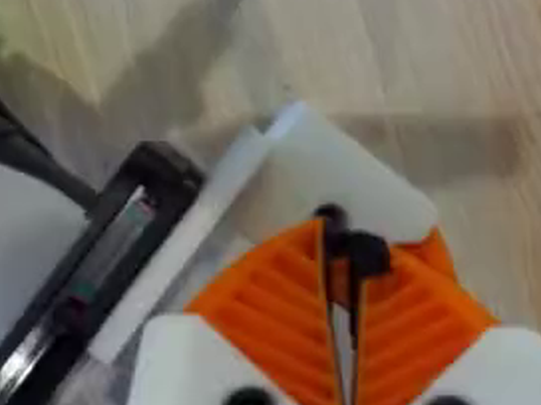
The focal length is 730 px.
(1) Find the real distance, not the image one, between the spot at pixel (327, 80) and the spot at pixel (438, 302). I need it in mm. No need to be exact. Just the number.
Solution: 222
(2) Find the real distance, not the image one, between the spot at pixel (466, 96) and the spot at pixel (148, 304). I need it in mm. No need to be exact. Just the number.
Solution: 237
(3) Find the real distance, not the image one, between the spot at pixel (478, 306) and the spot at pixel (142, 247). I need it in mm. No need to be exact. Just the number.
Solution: 85
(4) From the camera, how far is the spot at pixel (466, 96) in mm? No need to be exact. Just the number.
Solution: 369
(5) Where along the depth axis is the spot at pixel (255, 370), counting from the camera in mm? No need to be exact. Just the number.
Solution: 147
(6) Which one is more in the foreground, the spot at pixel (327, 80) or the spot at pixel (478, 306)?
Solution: spot at pixel (478, 306)
